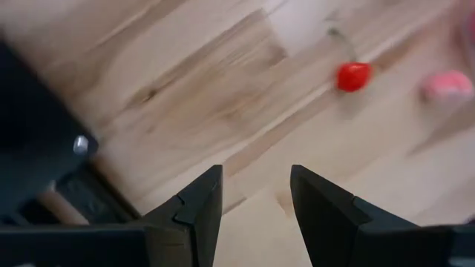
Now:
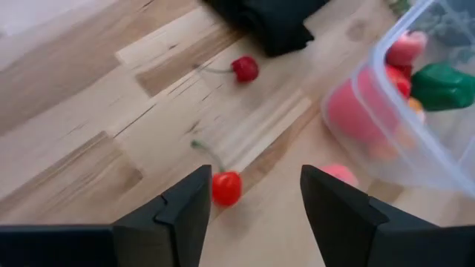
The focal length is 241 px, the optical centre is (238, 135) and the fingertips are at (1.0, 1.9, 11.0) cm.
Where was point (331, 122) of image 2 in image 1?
[468, 29]
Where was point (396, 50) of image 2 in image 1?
out of view
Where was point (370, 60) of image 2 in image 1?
out of view
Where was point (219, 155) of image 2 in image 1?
[353, 45]
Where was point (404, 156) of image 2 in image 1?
out of view
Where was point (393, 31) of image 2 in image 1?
out of view
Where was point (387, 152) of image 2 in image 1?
out of view
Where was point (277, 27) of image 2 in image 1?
out of view
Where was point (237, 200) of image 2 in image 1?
[360, 88]
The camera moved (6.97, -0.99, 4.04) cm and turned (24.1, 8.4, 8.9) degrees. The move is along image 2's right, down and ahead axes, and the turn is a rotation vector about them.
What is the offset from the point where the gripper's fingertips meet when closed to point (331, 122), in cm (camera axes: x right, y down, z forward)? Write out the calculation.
Same point in image 1: (468, 29)
Lens distortion: small
With the camera's turn undone = (468, 29) rotated by (-24.1, -8.4, -8.9) degrees = (383, 117)
Shift in x = 383 − 331 = 52 px
Pixels from centre = 383 − 238 = 145 px
Depth = (focal length × move right − pixels from centre × move ahead) ÷ shift = (241 × 6.97 − 145 × 4.04) ÷ 52 = (1679.77 − 585.8) ÷ 52 = 1093.97 ÷ 52 = 21.0 cm
Right of the camera = (x − centre x) × depth ÷ focal length = (331 − 238) × 21.0 ÷ 241 = 8.1 cm
Down from the camera = (y − centre y) × depth ÷ focal length = (122 − 135) × 21.0 ÷ 241 = -1.1 cm
Offset = (right, down, depth) − fingertips = (8.1, -1.1, 21.0) − (1.0, 1.9, 11.0) = (7.1, -3.0, 10.0) cm
Would closing now pinch that exact spot? no
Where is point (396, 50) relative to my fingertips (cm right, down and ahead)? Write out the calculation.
Same point in image 1: out of view, so can't triangulate
Estimated depth ≈ 21.4 cm
Right of the camera ≈ 14.2 cm
Down from the camera ≈ -7.7 cm
Offset = (right, down, depth) − fingertips = (14.2, -7.7, 21.4) − (1.0, 1.9, 11.0) = (13.2, -9.6, 10.4) cm
Would closing now pinch that exact spot? no
